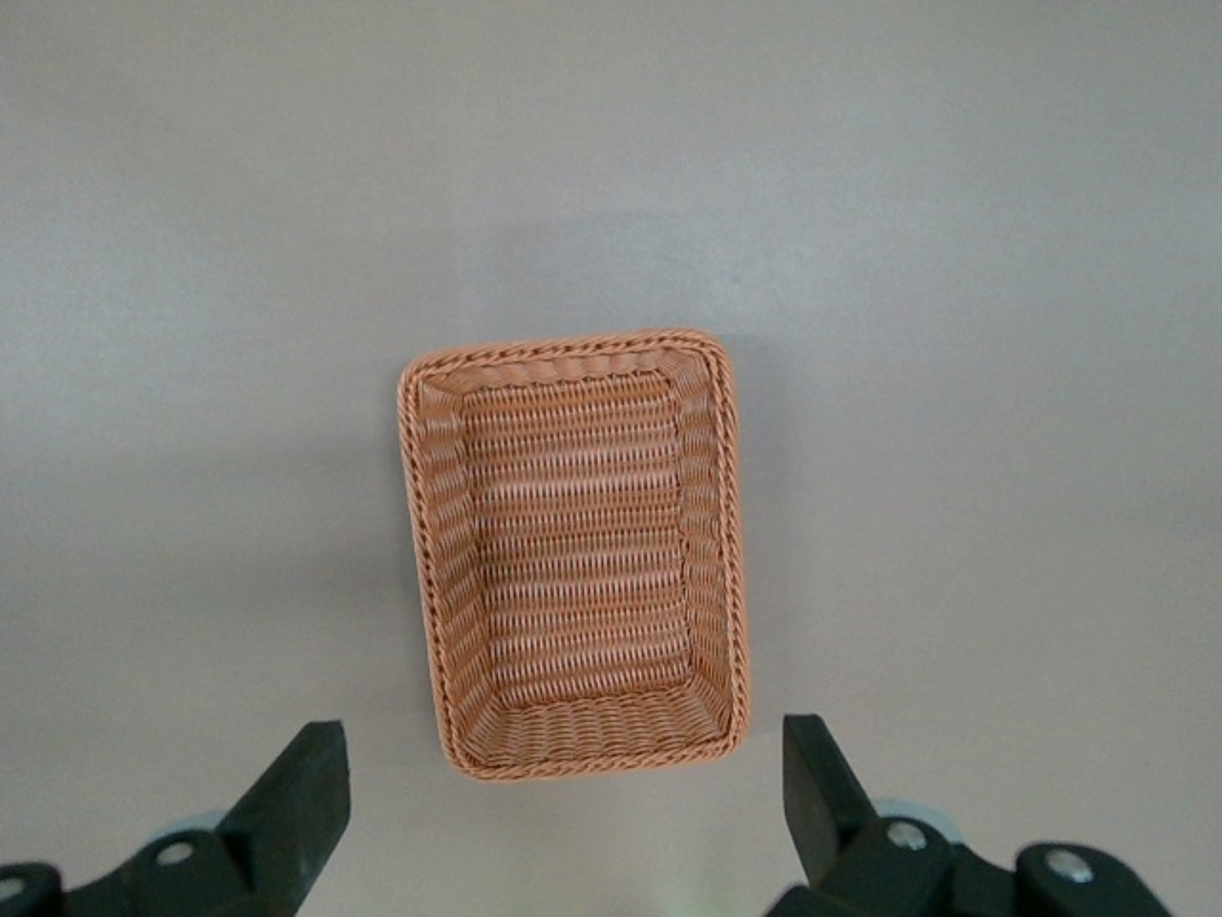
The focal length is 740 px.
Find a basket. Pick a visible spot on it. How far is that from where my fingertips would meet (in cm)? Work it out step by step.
Where the fingertips would meet: at (566, 730), depth ≈ 16.4 cm
Basket: at (569, 467), depth ≈ 59.9 cm
Ahead = object depth - fingertip depth = 59.9 - 16.4 = 43.5 cm
Right of the fingertips ≈ -2.6 cm
Down from the fingertips ≈ -5.5 cm
Distance = sqrt(ahead^2 + right^2 + down^2) = sqrt(43.5^2 + (-2.6)^2 + (-5.5)^2) = 43.9 cm
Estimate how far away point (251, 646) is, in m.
0.616
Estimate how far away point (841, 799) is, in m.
0.115
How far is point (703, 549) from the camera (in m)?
0.584
